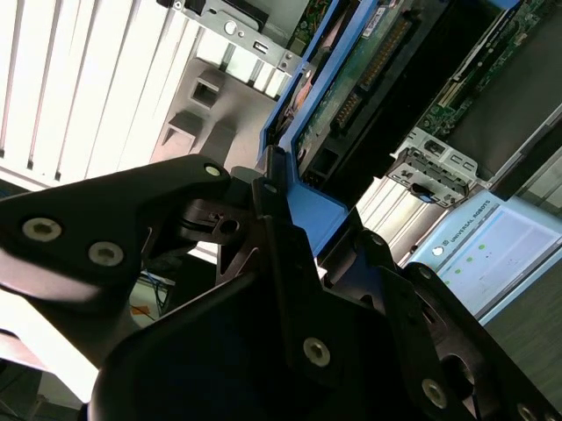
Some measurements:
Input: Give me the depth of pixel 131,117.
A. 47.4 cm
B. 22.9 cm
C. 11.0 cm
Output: A.
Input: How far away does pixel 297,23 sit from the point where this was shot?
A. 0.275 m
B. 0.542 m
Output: A.
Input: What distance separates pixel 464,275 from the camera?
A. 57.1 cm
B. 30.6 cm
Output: A.
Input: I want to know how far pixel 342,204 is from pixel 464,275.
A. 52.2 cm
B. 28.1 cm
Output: A.
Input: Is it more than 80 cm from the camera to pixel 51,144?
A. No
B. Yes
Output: A.
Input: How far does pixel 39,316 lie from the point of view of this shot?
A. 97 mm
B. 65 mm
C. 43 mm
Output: B.
